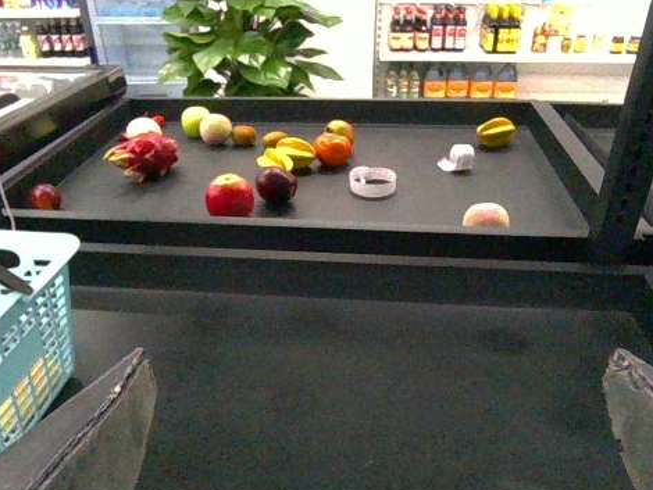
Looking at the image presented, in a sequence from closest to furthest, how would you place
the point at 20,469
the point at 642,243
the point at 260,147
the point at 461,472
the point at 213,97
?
the point at 20,469, the point at 461,472, the point at 642,243, the point at 260,147, the point at 213,97

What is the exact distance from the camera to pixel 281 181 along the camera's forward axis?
42.66 inches

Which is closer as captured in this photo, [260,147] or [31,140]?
[31,140]

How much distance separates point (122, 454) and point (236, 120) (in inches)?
58.49

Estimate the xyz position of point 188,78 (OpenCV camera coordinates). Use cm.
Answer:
(-53.2, -64.1, 210.9)

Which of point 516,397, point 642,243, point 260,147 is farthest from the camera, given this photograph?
point 260,147

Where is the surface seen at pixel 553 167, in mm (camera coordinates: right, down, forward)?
(494, -170, 1203)

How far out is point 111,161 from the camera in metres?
1.155

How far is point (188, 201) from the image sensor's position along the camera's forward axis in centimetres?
109.9

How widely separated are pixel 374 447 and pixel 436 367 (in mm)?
151

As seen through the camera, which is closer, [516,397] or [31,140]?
[516,397]

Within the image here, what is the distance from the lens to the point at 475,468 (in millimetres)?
581

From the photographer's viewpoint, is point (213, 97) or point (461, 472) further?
point (213, 97)

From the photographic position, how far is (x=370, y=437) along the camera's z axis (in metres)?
0.617

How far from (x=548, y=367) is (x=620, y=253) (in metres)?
0.225

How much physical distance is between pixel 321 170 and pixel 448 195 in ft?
0.932

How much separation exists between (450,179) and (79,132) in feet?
2.775

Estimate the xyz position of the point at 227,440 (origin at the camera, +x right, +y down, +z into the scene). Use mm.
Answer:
(-111, 218, 615)

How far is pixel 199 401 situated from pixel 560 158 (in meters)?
0.903

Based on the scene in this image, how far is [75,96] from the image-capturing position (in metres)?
1.319

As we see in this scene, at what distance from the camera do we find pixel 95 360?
28.58 inches

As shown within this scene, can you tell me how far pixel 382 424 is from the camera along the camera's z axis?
631 mm

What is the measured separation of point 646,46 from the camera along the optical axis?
0.664m
